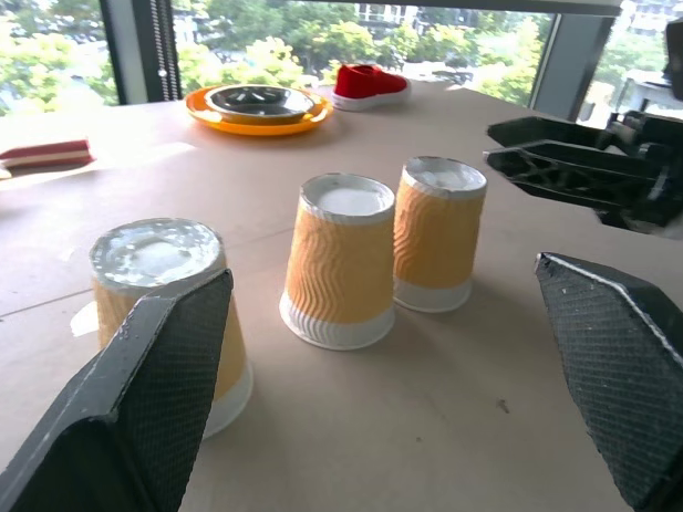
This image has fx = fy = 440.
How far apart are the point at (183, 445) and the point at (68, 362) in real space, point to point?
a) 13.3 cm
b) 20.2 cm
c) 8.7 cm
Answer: b
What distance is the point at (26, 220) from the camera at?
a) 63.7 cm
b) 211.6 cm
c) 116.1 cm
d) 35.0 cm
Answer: d
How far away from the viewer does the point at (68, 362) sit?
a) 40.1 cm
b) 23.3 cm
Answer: b
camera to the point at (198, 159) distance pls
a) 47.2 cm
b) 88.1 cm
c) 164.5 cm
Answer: a
